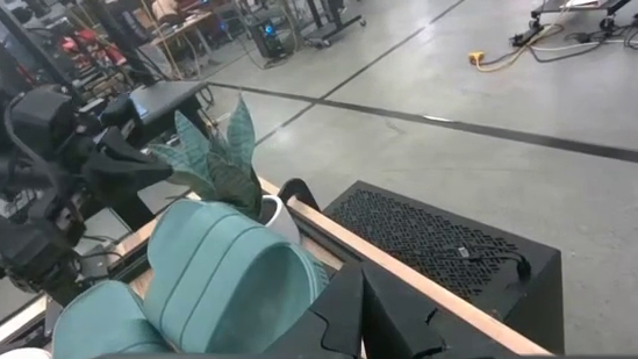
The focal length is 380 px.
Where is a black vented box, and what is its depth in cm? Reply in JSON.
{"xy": [451, 243], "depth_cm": 82.1}
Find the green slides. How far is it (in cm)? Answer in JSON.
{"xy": [230, 279], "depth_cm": 22.8}
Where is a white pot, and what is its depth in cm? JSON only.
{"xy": [271, 212], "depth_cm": 57.0}
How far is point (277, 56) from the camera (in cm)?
484.0
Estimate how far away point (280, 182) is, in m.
2.507
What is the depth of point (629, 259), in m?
1.236
